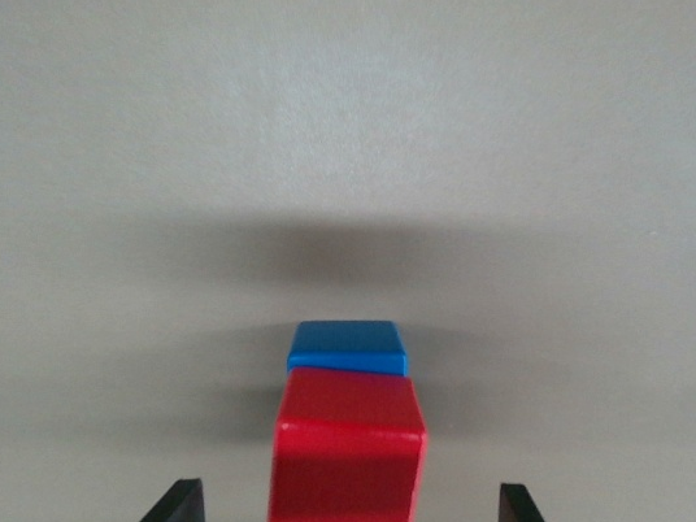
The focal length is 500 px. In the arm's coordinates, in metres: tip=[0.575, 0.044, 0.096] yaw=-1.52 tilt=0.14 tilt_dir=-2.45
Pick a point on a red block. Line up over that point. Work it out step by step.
Red block: pixel (348, 457)
Spot straight below the gripper: (355, 488)
Offset right in the picture ≈ -0.002 m
Offset up in the picture ≈ 0.011 m
Picture right, in the arm's axes = (cos(yaw), sin(yaw)) = (cos(-1.52), sin(-1.52)) = (0.051, -0.999)
Picture up, in the arm's axes = (-sin(yaw), cos(yaw)) = (0.999, 0.051)
Move = offset right * picture right + offset up * picture up = -0.002 * (0.051, -0.999) + 0.011 * (0.999, 0.051) = (0.011, 0.003) m
Target = tip + move = (0.575, 0.044) + (0.011, 0.003) = (0.586, 0.047) m
Distance to move = sqrt(0.011^2 + 0.003^2) = 0.011 m
Already lined up (within 0.02 m)? 0.011 < 0.02, so yes
